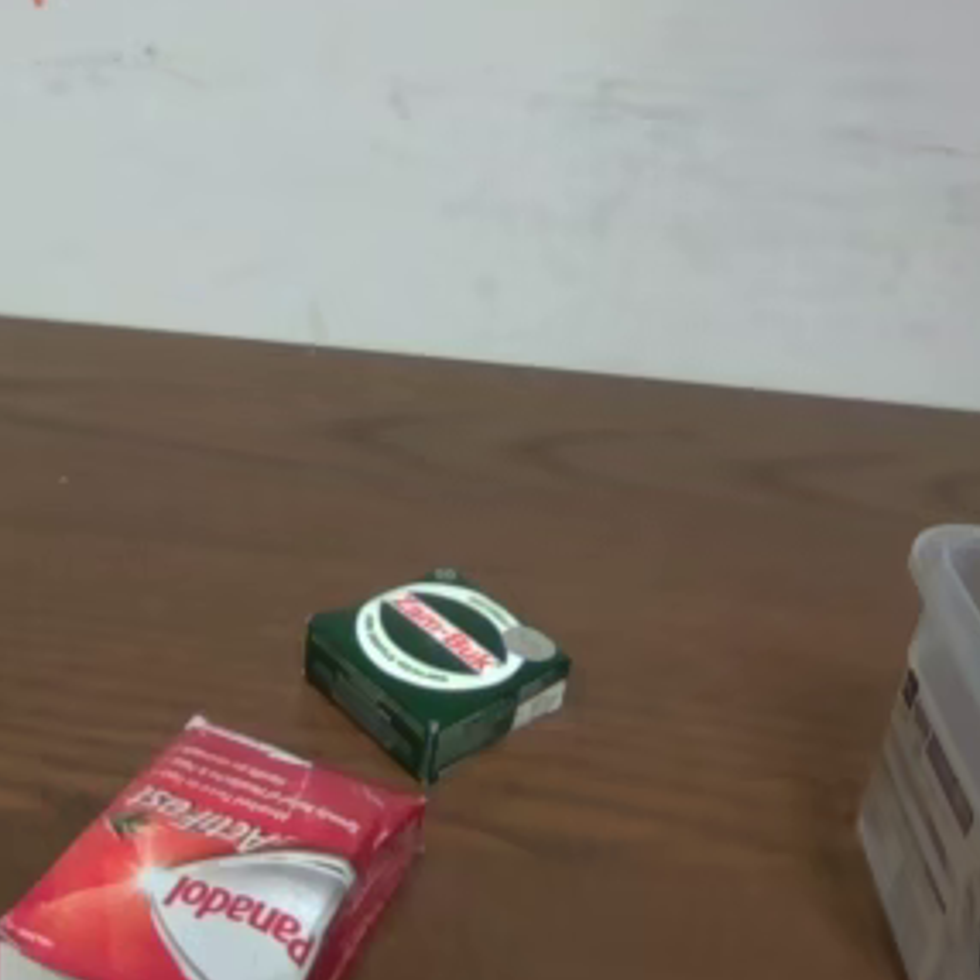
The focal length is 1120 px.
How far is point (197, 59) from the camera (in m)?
0.544
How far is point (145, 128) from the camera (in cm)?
56.2
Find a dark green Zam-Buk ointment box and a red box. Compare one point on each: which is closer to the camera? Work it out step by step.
Dark green Zam-Buk ointment box: at (436, 669), depth ≈ 34.7 cm
Red box: at (186, 933), depth ≈ 24.6 cm
Comparison: 24.6 < 34.7
Closer to the camera: red box
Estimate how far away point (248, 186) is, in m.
0.575
